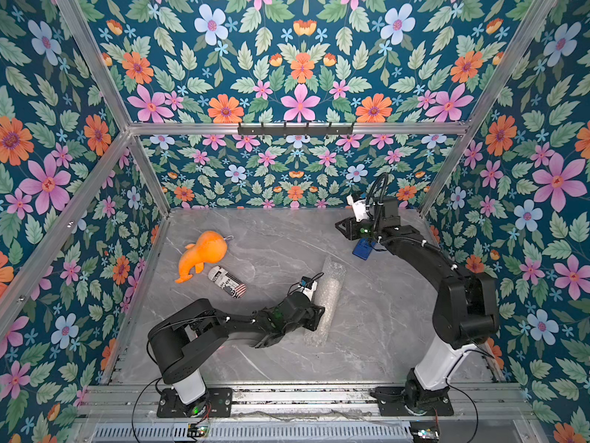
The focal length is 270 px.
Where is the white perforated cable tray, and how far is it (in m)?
(105, 429), 0.718 m
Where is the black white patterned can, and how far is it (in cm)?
(223, 279), 96.7 cm
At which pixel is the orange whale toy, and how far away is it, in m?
(211, 248), 1.012 m
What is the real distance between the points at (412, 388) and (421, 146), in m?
0.824
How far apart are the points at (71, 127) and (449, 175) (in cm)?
129.5
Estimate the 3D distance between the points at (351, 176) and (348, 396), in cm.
80.1
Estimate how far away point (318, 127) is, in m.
0.936
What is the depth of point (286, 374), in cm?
80.5
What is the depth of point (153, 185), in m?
1.135
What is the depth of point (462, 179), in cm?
101.3
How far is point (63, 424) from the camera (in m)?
0.697
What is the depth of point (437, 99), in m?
0.889
